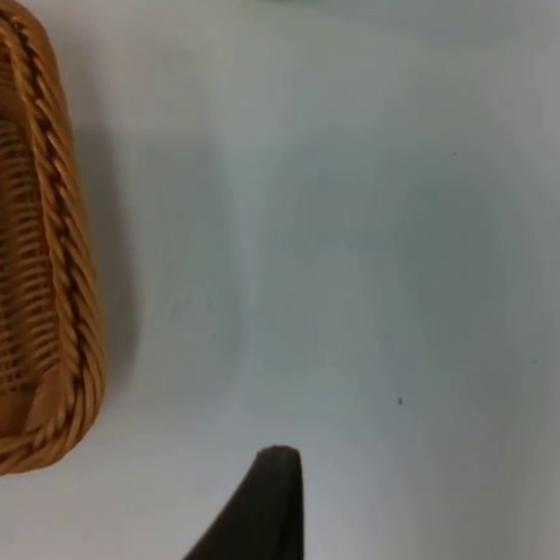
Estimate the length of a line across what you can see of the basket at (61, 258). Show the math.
True size ≈ 18.7 cm
Edge pixels: (18, 4), (18, 472)
Apparent size = 472 - 4 = 468 px
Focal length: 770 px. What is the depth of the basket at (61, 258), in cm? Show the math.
Distance from the camera = focal length · true size / apparent size = 770 · 18.7 / 468 = 30.8 cm
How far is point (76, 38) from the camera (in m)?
0.388
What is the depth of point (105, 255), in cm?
36.7
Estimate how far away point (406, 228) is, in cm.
36.7
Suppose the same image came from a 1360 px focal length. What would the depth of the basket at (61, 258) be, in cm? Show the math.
Distance from the camera = focal length · true size / apparent size = 1360 · 18.7 / 468 = 54.3 cm
